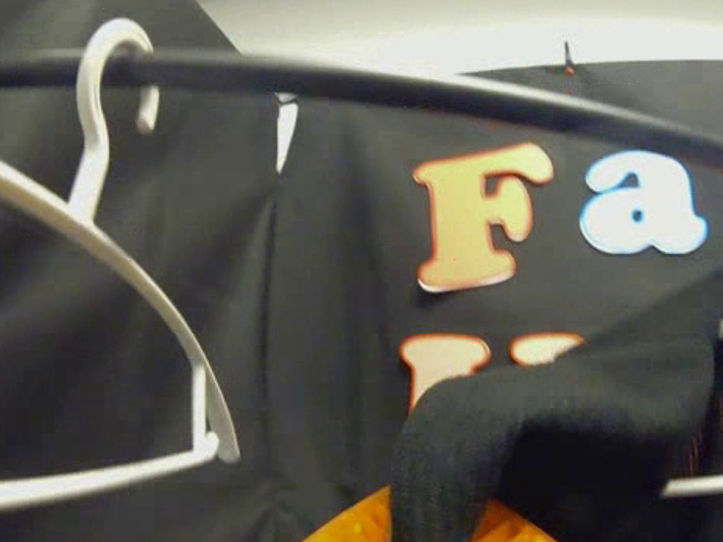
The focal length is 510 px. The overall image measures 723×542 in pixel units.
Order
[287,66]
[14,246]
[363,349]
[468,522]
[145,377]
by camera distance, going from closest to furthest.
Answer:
[468,522]
[287,66]
[14,246]
[145,377]
[363,349]

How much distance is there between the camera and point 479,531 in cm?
10.3

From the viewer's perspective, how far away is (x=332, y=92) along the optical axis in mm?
174

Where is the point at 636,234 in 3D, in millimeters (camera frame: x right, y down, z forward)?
(478, -70, 773)

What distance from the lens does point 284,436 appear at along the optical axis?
2.871 ft

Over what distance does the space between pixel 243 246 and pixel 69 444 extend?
0.566 m

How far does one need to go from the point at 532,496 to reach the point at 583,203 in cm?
81.2

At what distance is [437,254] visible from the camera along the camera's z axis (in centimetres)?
91.6

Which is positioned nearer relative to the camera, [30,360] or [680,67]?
[30,360]

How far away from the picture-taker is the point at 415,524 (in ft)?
0.324

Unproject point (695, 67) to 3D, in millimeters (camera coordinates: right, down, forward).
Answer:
(743, -524, 852)

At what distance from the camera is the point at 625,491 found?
0.134 metres

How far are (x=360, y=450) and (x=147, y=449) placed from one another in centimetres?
38.1

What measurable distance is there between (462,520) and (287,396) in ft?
2.774

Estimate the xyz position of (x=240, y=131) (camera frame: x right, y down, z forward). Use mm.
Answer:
(-268, -338, 1021)

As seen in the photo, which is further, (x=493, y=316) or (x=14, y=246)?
(x=493, y=316)

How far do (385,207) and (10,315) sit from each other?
0.722 metres

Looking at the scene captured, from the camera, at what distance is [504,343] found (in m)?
0.812

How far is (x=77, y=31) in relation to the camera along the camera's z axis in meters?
0.583

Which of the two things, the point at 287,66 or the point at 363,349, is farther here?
the point at 363,349

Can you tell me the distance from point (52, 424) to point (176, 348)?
10.92 inches

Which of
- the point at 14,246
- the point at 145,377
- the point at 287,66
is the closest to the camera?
the point at 287,66

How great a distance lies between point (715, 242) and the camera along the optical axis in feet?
2.339
